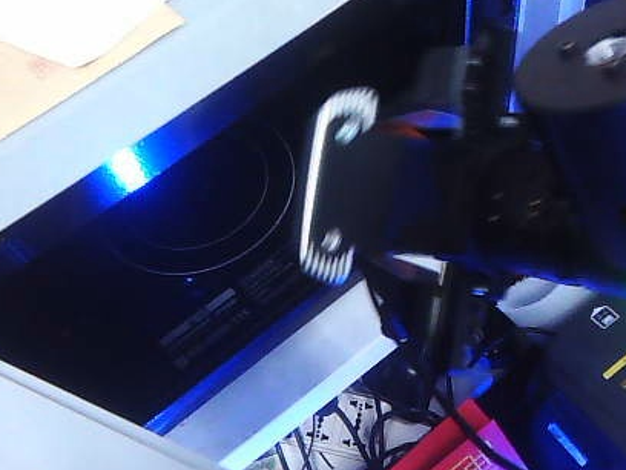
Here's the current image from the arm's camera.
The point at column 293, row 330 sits 48.9 cm from the camera.
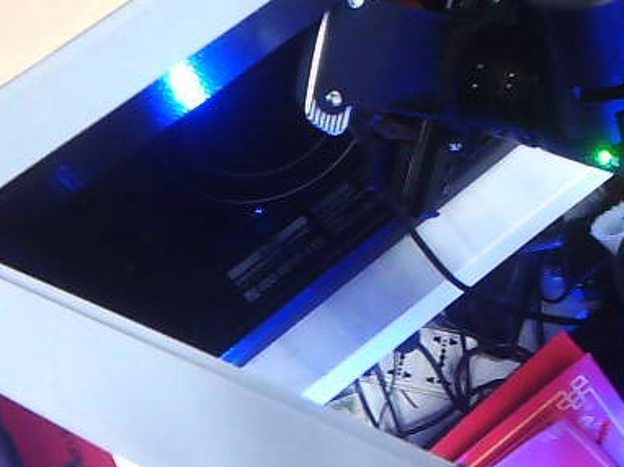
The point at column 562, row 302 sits 85.9 cm from the camera.
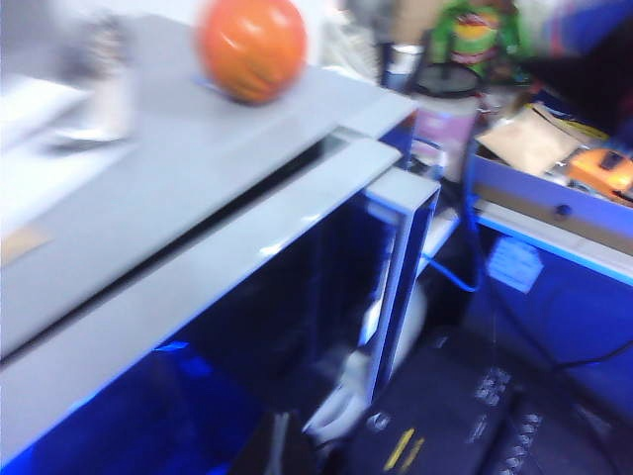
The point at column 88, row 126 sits 27.7 cm from the camera.
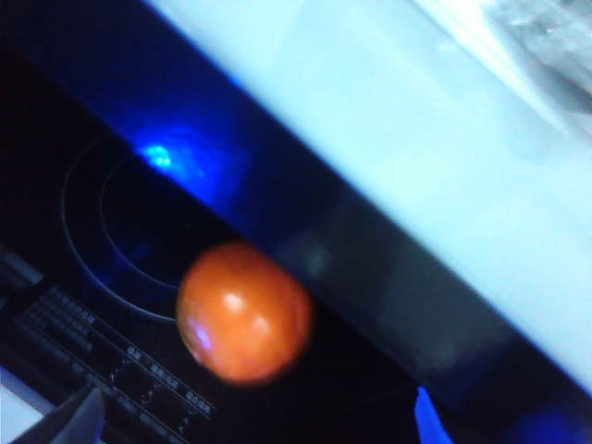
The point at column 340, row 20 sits 8.0 cm from the camera.
